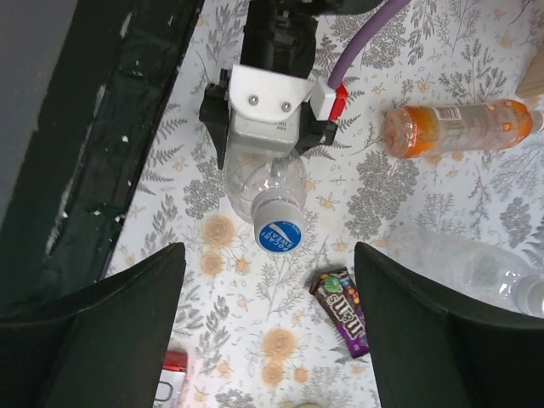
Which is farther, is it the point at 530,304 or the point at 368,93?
the point at 368,93

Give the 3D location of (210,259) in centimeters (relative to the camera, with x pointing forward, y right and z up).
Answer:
(41.8, -7.7, -6.5)

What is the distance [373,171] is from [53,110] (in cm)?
39.5

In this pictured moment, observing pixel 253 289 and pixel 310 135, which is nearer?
pixel 310 135

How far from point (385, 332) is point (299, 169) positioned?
0.490ft

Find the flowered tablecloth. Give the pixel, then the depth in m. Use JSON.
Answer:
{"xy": [254, 340], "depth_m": 0.436}

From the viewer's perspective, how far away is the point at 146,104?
1.291ft

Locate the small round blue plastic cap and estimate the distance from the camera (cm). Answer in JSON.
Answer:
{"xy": [280, 235], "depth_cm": 19.2}

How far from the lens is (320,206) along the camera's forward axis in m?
0.437

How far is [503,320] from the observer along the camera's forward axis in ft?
0.214

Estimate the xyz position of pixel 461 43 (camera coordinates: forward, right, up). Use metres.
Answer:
(0.453, 0.260, 0.225)

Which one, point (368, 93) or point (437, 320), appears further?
point (368, 93)

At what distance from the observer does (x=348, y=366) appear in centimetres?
46.2

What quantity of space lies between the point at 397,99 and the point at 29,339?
47.0 centimetres

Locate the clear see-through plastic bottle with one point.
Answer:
(259,182)

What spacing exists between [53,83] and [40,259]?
20.2cm

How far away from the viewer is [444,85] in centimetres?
45.3

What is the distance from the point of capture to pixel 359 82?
0.433 m

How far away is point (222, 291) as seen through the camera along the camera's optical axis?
42.4cm

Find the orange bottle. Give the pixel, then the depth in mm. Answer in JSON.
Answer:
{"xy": [459, 127], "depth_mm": 393}

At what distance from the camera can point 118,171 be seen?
39.5cm
